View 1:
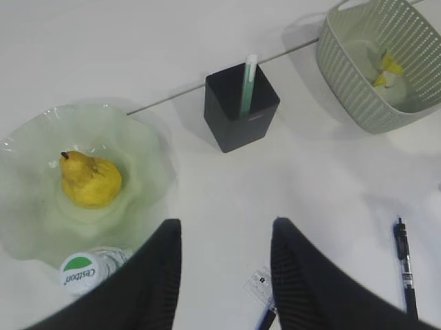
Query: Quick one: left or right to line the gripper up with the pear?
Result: left
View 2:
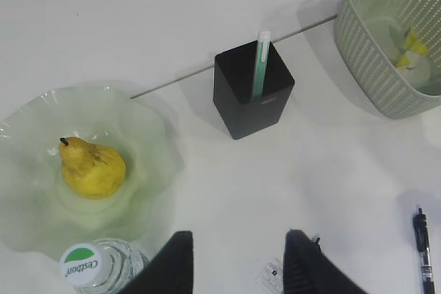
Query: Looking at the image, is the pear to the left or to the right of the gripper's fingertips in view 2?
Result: left
